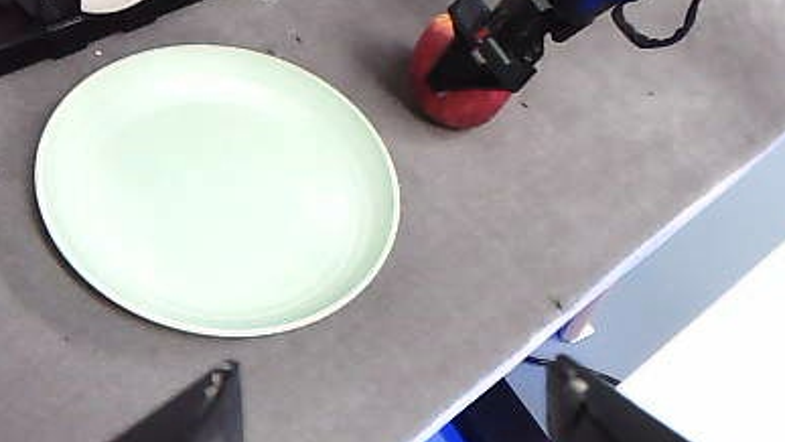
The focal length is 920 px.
Q: Need depth of the cream-white plate @ (216, 187) from the camera. Give it in metres. Return JSON.
A: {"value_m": 0.531}
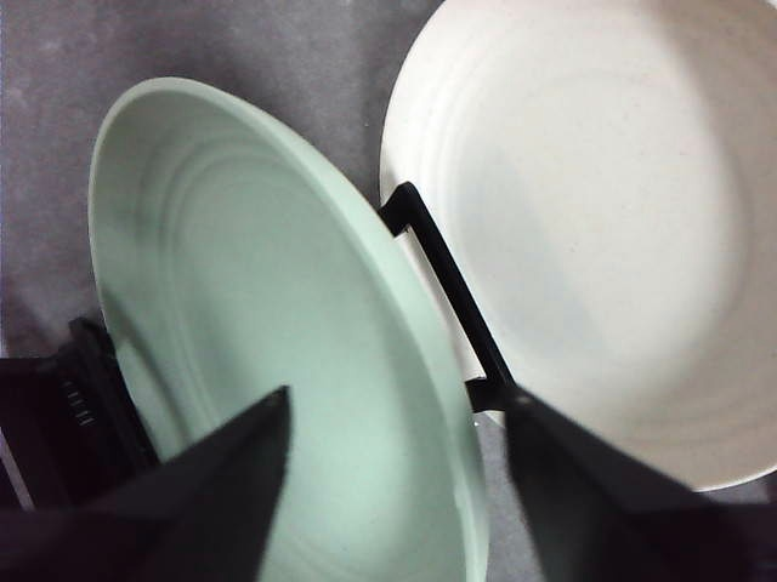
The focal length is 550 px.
Q: Need depth of the green plate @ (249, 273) from the camera. Give it in metres. Return JSON.
A: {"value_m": 0.199}
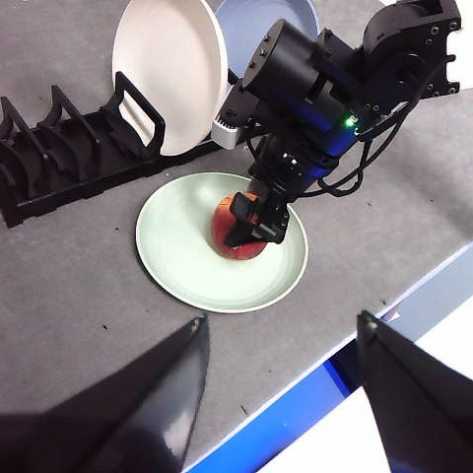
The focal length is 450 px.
Q: Need depth of the cream-white plate @ (179, 256) from the camera. Give it in metres. Return JSON.
A: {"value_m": 0.512}
